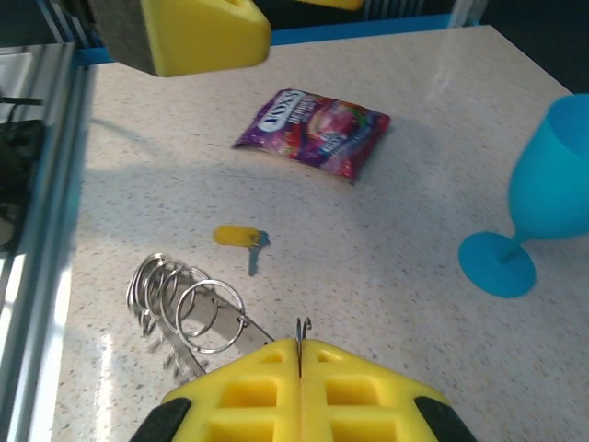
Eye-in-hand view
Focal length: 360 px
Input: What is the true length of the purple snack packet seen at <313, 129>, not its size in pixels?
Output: Best guess, 15.5 centimeters.
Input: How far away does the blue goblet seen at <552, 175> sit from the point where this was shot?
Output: Close to 23.3 centimeters.
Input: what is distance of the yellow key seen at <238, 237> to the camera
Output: The depth is 36.8 centimeters.
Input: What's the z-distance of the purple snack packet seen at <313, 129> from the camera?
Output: I'd say 42.9 centimeters.
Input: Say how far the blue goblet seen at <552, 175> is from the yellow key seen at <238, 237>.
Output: Estimated: 26.7 centimeters.
